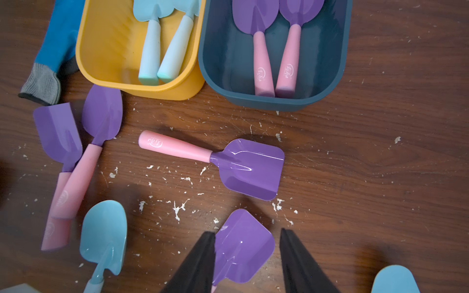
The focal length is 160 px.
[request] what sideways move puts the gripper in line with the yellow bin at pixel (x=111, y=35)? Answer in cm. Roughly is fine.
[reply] To be in line with the yellow bin, the fingertips should slide 20 centimetres to the left.
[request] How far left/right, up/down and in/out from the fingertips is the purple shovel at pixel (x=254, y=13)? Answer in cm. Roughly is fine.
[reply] The TCP reaches the purple shovel at pixel (x=254, y=13) after a tool-frame translation of 2 centimetres to the right, 15 centimetres up and 25 centimetres forward.
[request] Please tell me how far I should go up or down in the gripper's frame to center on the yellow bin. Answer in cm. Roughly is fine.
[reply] The gripper's vertical error to the yellow bin, expressed in its own frame, is 12 centimetres up.
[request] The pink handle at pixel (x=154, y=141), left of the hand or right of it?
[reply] To reach the pink handle at pixel (x=154, y=141), the hand has to go left.
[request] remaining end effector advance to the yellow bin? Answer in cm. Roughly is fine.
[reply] Along the gripper's pointing direction, the yellow bin lies ahead of the fingertips by 23 centimetres.
